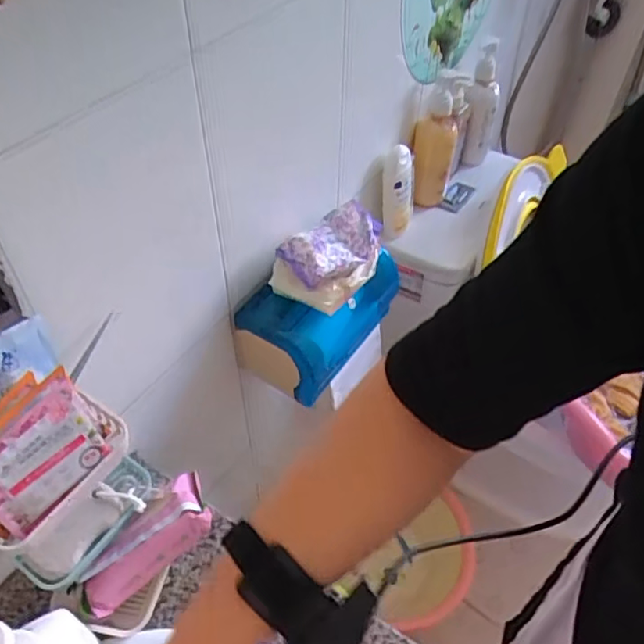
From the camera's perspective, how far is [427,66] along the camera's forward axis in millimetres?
949

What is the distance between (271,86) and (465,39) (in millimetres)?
428

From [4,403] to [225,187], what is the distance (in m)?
0.69

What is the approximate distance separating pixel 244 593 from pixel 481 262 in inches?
30.43

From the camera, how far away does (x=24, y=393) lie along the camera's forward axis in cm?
46.4

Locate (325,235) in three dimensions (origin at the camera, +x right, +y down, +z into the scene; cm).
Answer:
(0.5, -11.1, 76.2)

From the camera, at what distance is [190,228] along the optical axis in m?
1.15

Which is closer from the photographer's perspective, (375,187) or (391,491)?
(391,491)

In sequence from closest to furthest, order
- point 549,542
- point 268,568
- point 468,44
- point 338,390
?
point 268,568 < point 338,390 < point 468,44 < point 549,542

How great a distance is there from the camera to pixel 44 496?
473 millimetres

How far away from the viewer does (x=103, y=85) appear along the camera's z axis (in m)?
0.70

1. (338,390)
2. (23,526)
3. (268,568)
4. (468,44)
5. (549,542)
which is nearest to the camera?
(268,568)

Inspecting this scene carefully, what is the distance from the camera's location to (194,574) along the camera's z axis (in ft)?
2.03

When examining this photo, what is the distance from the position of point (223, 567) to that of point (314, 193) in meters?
1.04

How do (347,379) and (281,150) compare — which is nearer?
(347,379)

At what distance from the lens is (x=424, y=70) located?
0.95 meters

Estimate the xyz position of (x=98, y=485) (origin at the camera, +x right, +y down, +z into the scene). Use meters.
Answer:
(-0.214, 0.156, 0.567)

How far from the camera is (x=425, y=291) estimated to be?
3.423 feet

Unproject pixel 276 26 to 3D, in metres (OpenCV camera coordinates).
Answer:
(-0.047, -0.306, 0.615)

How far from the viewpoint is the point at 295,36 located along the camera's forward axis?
0.69 meters

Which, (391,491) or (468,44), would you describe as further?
(468,44)

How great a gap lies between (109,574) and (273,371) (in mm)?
329

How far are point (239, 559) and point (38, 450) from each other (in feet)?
0.66
